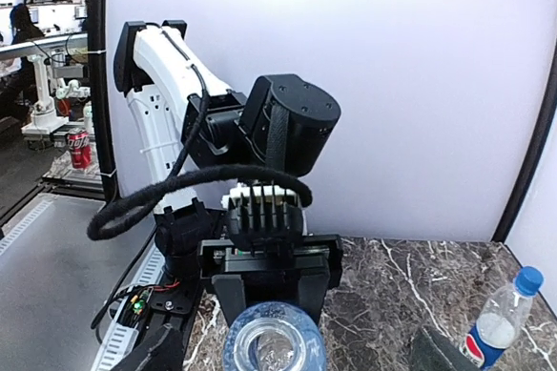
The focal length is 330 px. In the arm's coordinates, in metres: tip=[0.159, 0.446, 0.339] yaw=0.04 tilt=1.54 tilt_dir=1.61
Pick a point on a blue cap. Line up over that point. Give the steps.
Blue cap: at (528, 281)
Spot straight below the gripper: below the image
Error right in the image ≈ 0.252 m
Error up in the image ≈ 0.132 m
Image right, in the arm's axes = (cos(yaw), sin(yaw)) = (cos(0.04), sin(0.04)) = (0.999, 0.040)
Image up, in the arm's axes = (-sin(yaw), cos(yaw)) = (-0.040, 0.999)
Move = error right * image right + error up * image up = 0.252 * (0.999, 0.040) + 0.132 * (-0.040, 0.999) = (0.246, 0.142) m
Goal = tip + move = (0.159, 0.446) + (0.246, 0.142) = (0.405, 0.588) m
Distance to move = sqrt(0.246^2 + 0.142^2) = 0.284 m
Lined up to begin with (within 0.02 m)? 0.284 >= 0.02, so no
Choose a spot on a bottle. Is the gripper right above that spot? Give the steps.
Bottle: at (503, 317)
Spot straight below the gripper: below the image
Error right in the image ≈ 0.247 m
Error up in the image ≈ 0.131 m
Image right, in the arm's axes = (cos(yaw), sin(yaw)) = (cos(0.04), sin(0.04)) = (0.999, 0.040)
Image up, in the arm's axes = (-sin(yaw), cos(yaw)) = (-0.040, 0.999)
Move = error right * image right + error up * image up = 0.247 * (0.999, 0.040) + 0.131 * (-0.040, 0.999) = (0.242, 0.141) m
Goal = tip + move = (0.159, 0.446) + (0.242, 0.141) = (0.401, 0.587) m
Distance to move = sqrt(0.242^2 + 0.141^2) = 0.280 m
Lined up (within 0.02 m)? 0.280 >= 0.02, so no
